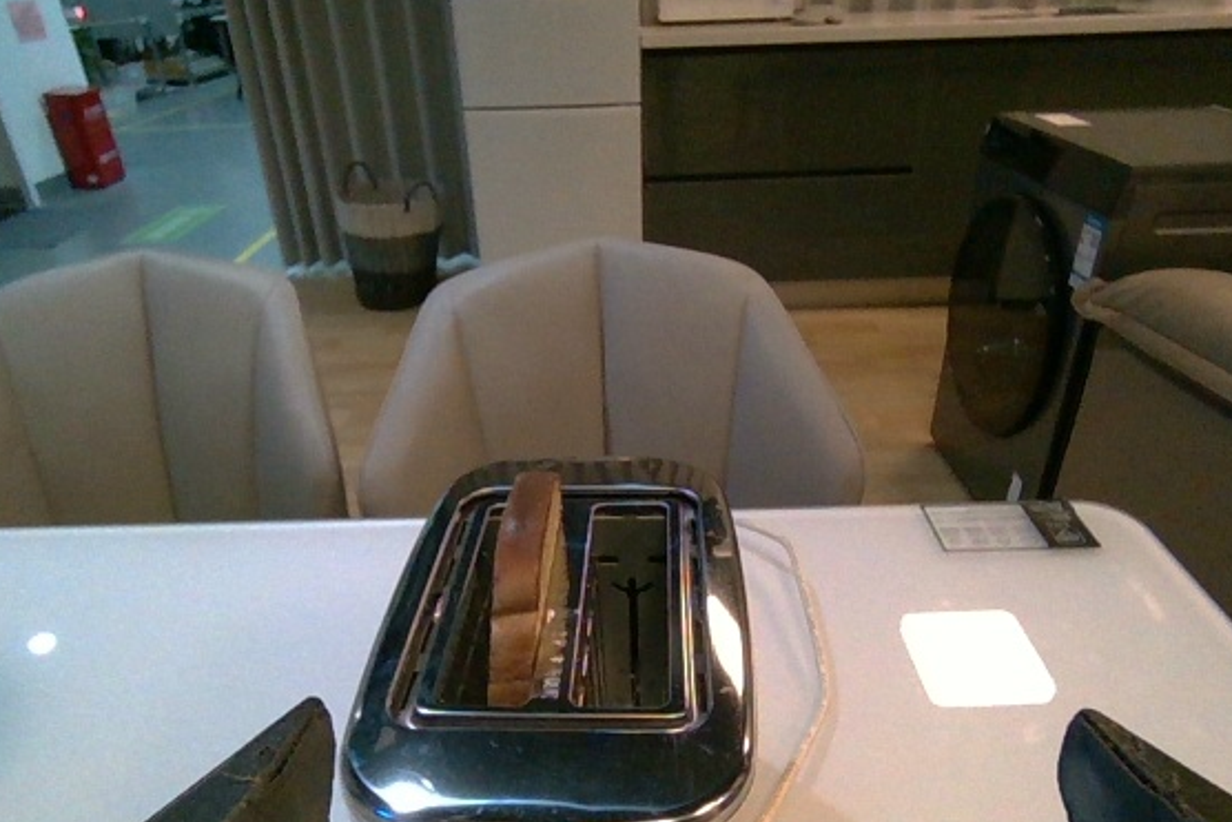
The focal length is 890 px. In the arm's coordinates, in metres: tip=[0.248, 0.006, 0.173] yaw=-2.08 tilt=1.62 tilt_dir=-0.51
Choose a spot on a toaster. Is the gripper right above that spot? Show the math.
Toaster: pixel (559, 796)
Going straight down, the gripper lands: below the image
Gap right in the image ≈ -0.033 m
Gap up in the image ≈ 0.140 m
Image right, in the arm's axes = (cos(yaw), sin(yaw)) = (cos(-2.08), sin(-2.08)) = (-0.487, -0.873)
Image up, in the arm's axes = (-sin(yaw), cos(yaw)) = (0.873, -0.487)
Move = gap right * image right + gap up * image up = -0.033 * (-0.487, -0.873) + 0.140 * (0.873, -0.487) = (0.138, -0.039) m
Target = tip + move = (0.248, 0.006) + (0.138, -0.039) = (0.386, -0.033) m
Distance to move = sqrt(0.138^2 + (-0.039)^2) = 0.143 m
Lined up (within 0.02 m)? 0.143 >= 0.02, so no
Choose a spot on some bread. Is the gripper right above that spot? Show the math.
Bread: pixel (528, 581)
Going straight down, the gripper lands: below the image
Gap right in the image ≈ -0.049 m
Gap up in the image ≈ 0.220 m
Image right, in the arm's axes = (cos(yaw), sin(yaw)) = (cos(-2.08), sin(-2.08)) = (-0.487, -0.873)
Image up, in the arm's axes = (-sin(yaw), cos(yaw)) = (0.873, -0.487)
Move = gap right * image right + gap up * image up = -0.049 * (-0.487, -0.873) + 0.220 * (0.873, -0.487) = (0.216, -0.064) m
Target = tip + move = (0.248, 0.006) + (0.216, -0.064) = (0.464, -0.058) m
Distance to move = sqrt(0.216^2 + (-0.064)^2) = 0.225 m
Lined up (within 0.02 m)? 0.225 >= 0.02, so no
